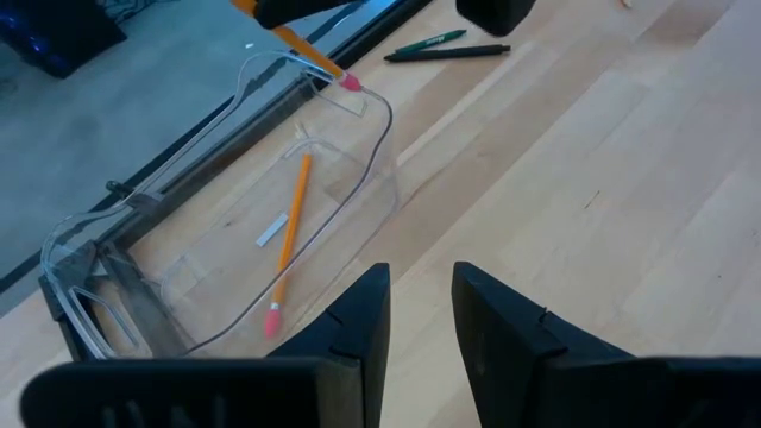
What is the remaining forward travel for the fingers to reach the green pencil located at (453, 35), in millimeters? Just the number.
415
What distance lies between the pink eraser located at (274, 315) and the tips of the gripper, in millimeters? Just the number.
264
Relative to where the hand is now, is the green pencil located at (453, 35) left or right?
right
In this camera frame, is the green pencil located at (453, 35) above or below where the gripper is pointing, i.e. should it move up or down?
up
